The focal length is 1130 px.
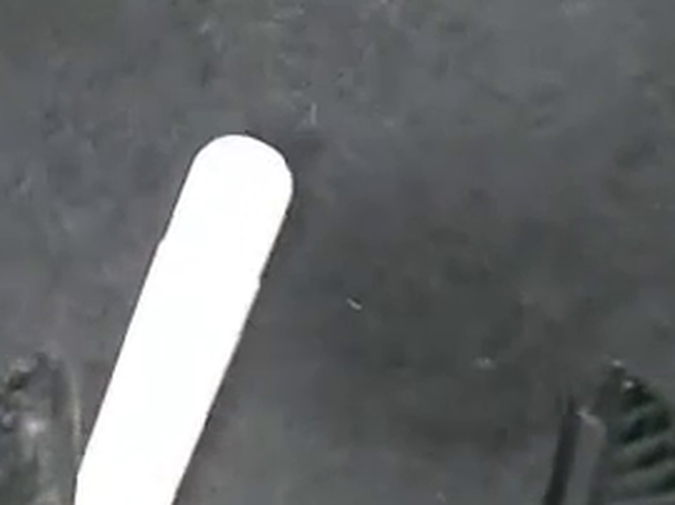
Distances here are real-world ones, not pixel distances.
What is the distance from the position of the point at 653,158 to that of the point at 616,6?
2.0 centimetres

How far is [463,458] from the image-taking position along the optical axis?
0.161 metres

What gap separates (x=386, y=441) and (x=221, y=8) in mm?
64

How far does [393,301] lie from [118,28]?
5.0 cm

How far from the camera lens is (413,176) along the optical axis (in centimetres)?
14.3

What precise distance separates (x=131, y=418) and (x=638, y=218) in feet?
0.227

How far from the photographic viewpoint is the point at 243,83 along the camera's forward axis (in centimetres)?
13.5

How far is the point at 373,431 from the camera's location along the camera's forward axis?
0.158 meters

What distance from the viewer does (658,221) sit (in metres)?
0.149

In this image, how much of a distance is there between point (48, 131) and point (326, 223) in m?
0.037

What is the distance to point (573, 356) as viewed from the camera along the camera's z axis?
0.511ft

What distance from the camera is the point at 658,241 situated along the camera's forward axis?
150 mm

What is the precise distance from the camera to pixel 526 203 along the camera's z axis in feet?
0.477

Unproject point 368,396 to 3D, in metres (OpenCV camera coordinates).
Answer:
(0.004, 0.019, 0.155)

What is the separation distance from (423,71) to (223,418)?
0.178ft

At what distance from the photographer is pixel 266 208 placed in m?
0.141

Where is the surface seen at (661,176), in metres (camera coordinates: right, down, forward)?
(0.039, -0.009, 0.146)

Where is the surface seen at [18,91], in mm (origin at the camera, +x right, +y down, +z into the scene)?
(-38, -20, 133)
